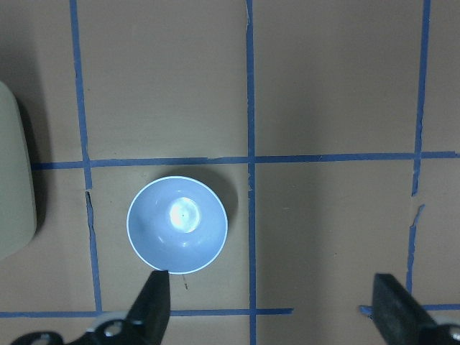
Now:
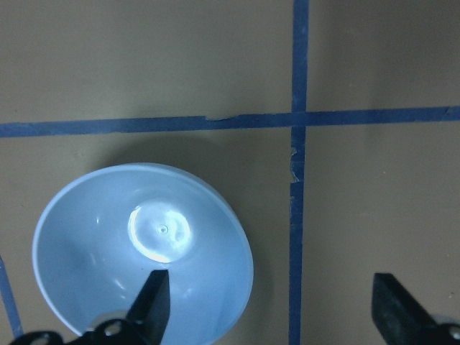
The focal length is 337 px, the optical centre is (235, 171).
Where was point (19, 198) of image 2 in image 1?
[108, 198]
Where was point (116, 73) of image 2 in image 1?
[166, 137]
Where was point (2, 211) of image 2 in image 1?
[98, 205]
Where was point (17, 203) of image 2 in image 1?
[107, 201]
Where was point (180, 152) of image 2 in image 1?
[194, 175]
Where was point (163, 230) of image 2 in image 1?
[183, 215]
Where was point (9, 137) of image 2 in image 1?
[109, 166]
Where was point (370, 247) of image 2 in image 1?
[291, 226]
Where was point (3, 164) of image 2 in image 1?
[103, 180]
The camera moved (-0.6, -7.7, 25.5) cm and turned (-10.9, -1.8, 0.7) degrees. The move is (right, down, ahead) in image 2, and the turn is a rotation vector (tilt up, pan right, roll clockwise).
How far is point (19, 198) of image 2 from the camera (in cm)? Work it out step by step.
Same point in image 1: (108, 198)
Lens distortion: small
Without the rotation = (108, 198) rotated by (10.9, 1.8, -0.7) degrees = (120, 135)
Parallax in x = 120 - 19 = 101 px
Pixels from centre = 120 - 235 = -115 px
Depth = (focal length * move right - pixels from centre * move ahead) / parallax = (337 * (-0.6) - (-115) * 25.5) / 101 = (-202.2 - (-2932.5)) / 101 = 2730.3 / 101 = 27.0 cm
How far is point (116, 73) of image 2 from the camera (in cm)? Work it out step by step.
Same point in image 1: (166, 137)
Lens distortion: small
Without the rotation = (166, 137) rotated by (10.9, 1.8, -0.7) degrees = (174, 71)
Parallax in x = 174 - 116 = 58 px
Pixels from centre = 174 - 235 = -61 px
Depth = (focal length * move right - pixels from centre * move ahead) / parallax = (337 * (-0.6) - (-61) * 25.5) / 58 = (-202.2 - (-1555.5)) / 58 = 1353.3 / 58 = 23.3 cm
